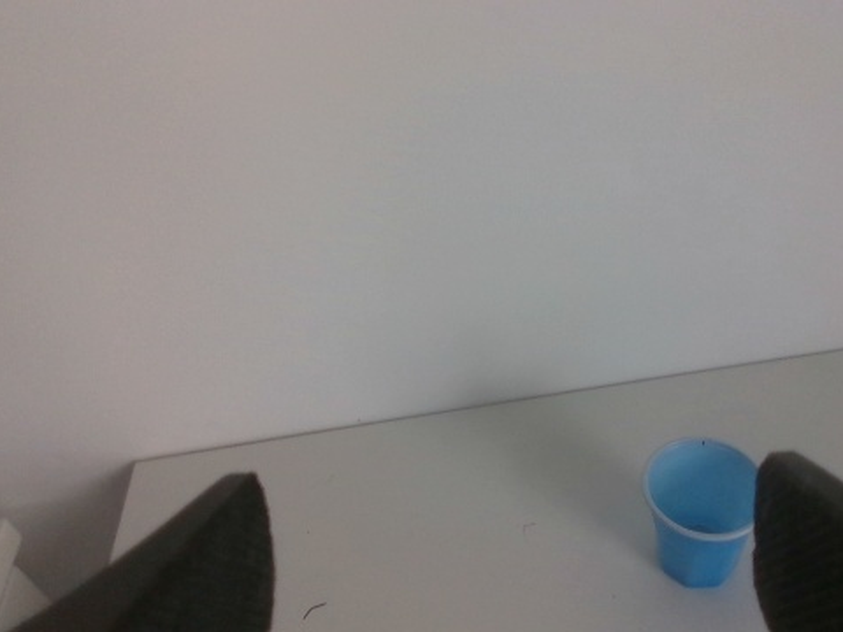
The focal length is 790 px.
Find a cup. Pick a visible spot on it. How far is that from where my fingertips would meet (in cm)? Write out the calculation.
Where the fingertips would meet: at (528, 510), depth ≈ 11.9 cm
Cup: at (701, 515), depth ≈ 50.9 cm
Ahead = object depth - fingertip depth = 50.9 - 11.9 = 39.0 cm
Right of the fingertips ≈ 12.3 cm
Down from the fingertips ≈ 9.6 cm
Total distance = sqrt(ahead^2 + right^2 + down^2) = sqrt(39.0^2 + 12.3^2 + 9.6^2) = 42.0 cm
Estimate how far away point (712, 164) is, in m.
0.524
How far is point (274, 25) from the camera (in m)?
0.433
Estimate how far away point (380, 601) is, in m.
0.519
